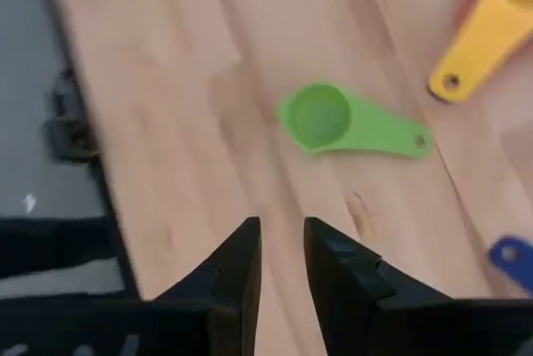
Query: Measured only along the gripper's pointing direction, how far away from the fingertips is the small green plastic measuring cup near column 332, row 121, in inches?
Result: About 8.1 in along the axis.
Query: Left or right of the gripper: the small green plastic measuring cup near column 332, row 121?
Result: The answer is right.
